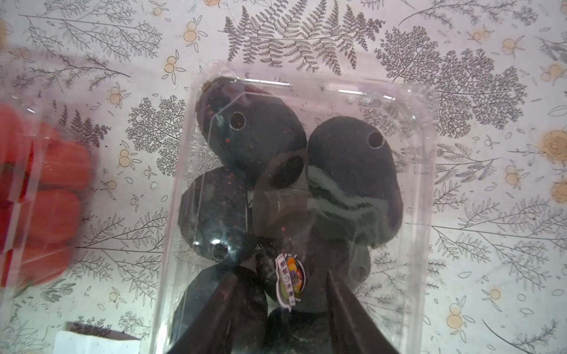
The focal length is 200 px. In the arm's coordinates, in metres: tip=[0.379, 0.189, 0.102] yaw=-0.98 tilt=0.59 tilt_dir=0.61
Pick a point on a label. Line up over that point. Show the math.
Label: pixel (290, 283)
Where the gripper would land: (281, 283)
Error right in the picture ≈ 0.005 m
Error up in the picture ≈ 0.000 m
Picture right, in the arm's axes = (cos(yaw), sin(yaw)) = (cos(-0.98), sin(-0.98)) = (0.557, -0.830)
Picture up, in the arm's axes = (-sin(yaw), cos(yaw)) = (0.830, 0.557)
Move = error right × picture right + error up × picture up = 0.005 × (0.557, -0.830) + 0.000 × (0.830, 0.557) = (0.003, -0.004) m
Goal = tip + move = (0.379, 0.189) + (0.003, -0.004) = (0.382, 0.185) m
Distance to move = √(0.003² + (-0.004)²) = 0.005 m
Lined up to begin with (within 0.02 m)? 0.005 < 0.02, so yes
